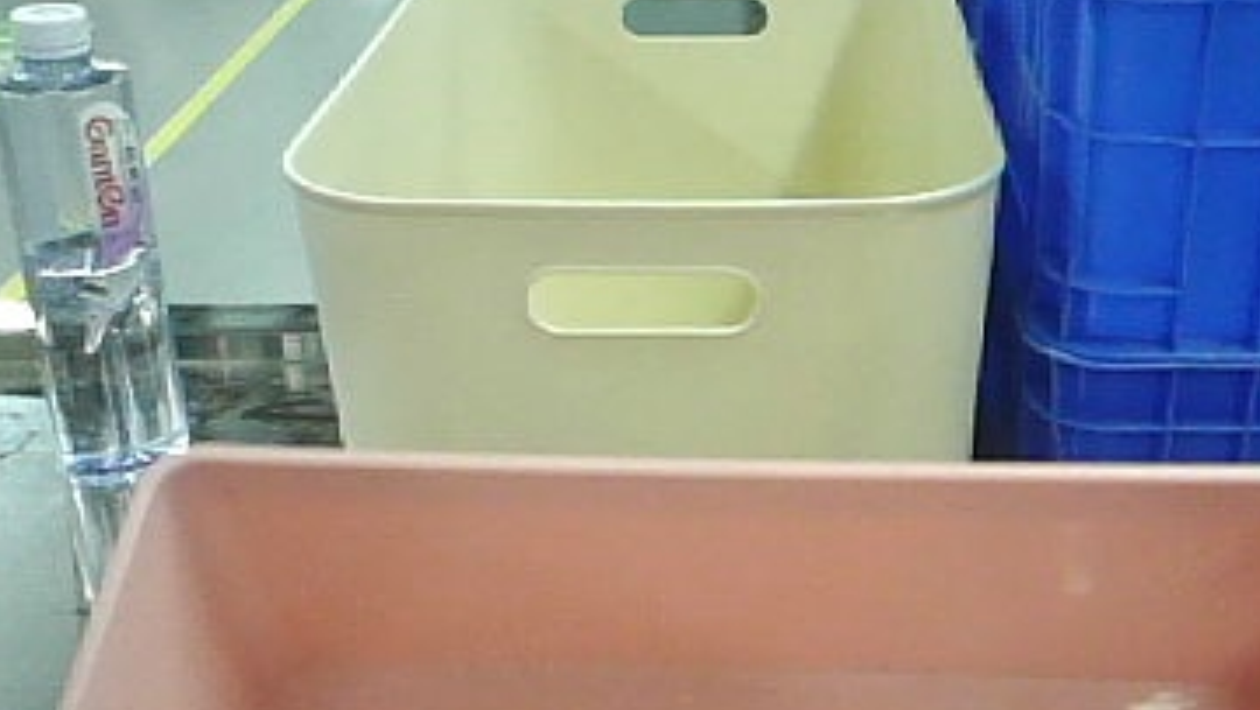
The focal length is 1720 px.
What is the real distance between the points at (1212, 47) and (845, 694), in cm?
24.5
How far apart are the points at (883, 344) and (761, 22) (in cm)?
35.9
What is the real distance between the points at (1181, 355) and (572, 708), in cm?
25.2
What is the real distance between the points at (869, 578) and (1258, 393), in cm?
22.7
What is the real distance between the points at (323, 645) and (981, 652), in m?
0.186
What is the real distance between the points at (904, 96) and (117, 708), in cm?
58.4
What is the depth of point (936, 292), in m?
0.587
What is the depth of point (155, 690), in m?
0.412
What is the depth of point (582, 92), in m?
0.909
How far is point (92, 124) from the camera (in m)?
0.784
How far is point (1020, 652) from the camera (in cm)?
48.5
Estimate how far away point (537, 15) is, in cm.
89.0
